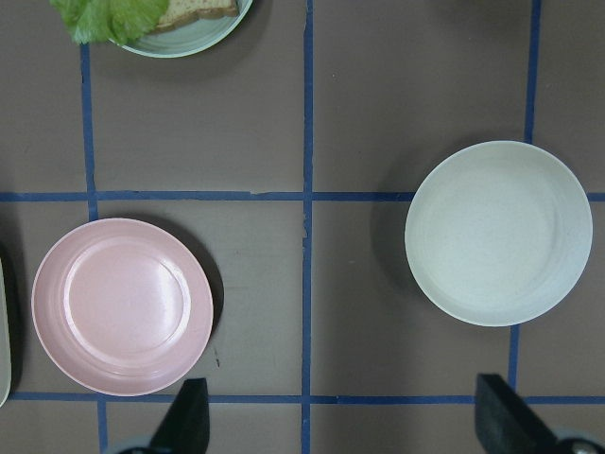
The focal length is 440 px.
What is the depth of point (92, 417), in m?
0.528
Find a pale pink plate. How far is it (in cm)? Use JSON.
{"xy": [123, 297], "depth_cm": 50.8}
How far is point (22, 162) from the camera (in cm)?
49.4
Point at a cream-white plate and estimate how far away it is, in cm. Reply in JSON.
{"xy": [498, 224], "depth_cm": 49.1}
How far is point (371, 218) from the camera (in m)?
0.498
